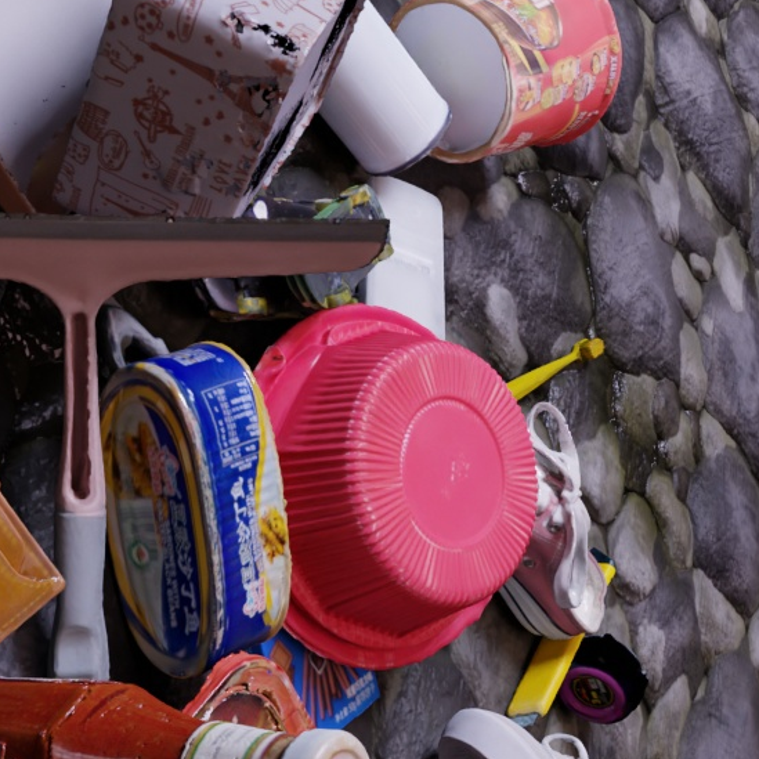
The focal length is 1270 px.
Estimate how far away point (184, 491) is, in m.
0.56
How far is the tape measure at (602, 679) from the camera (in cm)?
86.8
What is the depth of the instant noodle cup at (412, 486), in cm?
65.8
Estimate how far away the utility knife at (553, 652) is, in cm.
86.2
